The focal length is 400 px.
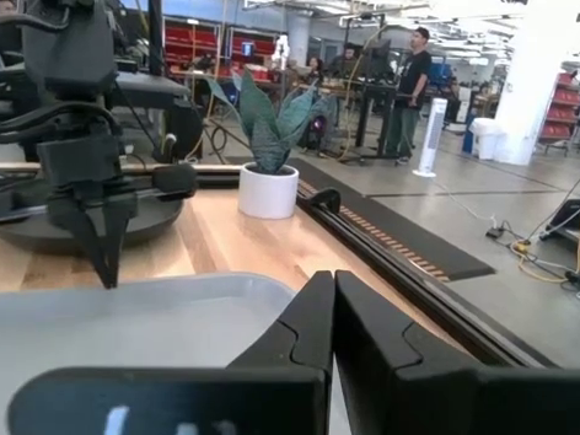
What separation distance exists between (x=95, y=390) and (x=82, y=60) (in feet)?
1.064

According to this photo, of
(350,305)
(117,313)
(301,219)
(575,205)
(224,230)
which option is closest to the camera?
(350,305)

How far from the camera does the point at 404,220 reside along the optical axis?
349.1 centimetres

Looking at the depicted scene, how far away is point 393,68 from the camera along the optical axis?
4.719 metres

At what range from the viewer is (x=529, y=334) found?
6.754ft

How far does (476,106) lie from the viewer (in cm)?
553.6

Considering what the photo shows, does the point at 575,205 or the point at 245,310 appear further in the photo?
the point at 575,205

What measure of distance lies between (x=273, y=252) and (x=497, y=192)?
4.713 meters

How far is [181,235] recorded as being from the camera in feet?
1.818

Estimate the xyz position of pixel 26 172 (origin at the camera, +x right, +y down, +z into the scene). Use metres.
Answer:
(-0.443, -0.075, 0.677)

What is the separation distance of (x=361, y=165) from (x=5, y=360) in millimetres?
5081

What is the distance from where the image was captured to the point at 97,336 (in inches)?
13.41

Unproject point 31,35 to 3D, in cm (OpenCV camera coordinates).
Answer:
(-18.1, -12.7, 28.3)

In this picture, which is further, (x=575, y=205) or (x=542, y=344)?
(x=575, y=205)

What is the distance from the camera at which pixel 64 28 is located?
0.286m

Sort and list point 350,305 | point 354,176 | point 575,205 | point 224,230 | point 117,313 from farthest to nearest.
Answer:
point 354,176 > point 575,205 > point 224,230 > point 117,313 > point 350,305

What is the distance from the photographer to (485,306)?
2.274m

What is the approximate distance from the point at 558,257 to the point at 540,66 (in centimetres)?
282.6

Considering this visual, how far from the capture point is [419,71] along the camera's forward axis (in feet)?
15.233

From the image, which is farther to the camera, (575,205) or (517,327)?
(575,205)

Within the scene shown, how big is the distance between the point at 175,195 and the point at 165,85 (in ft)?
3.129

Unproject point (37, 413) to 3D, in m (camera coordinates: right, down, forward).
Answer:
(-0.023, 0.018, 0.037)

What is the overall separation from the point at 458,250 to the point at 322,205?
2624mm
